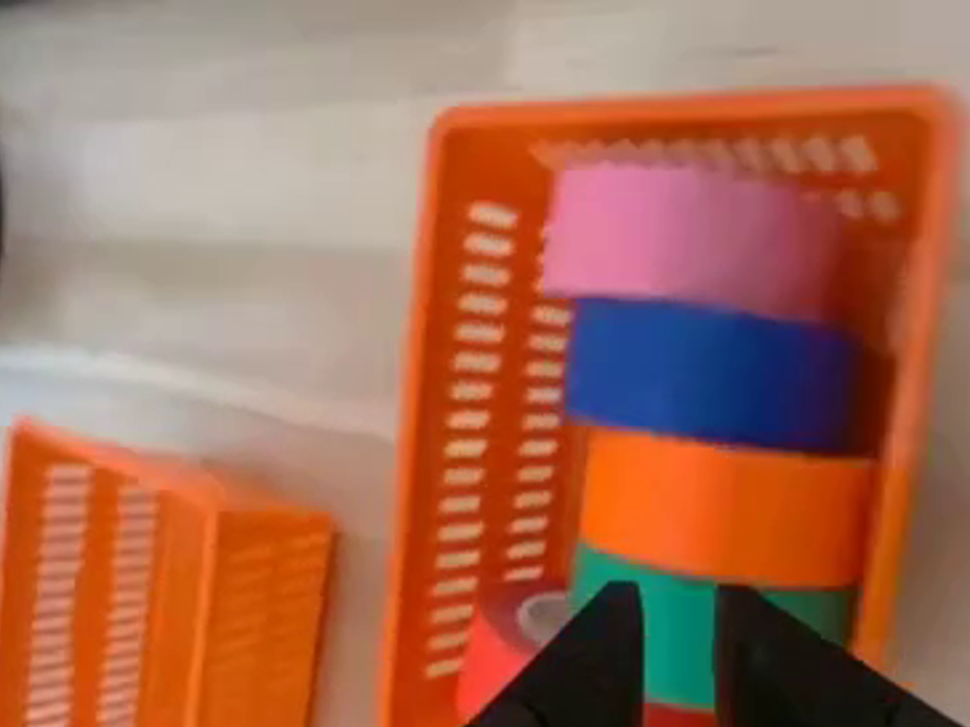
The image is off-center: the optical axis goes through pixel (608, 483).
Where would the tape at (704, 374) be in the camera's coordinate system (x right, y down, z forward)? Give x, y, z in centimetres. (1.8, -1.9, 16.0)
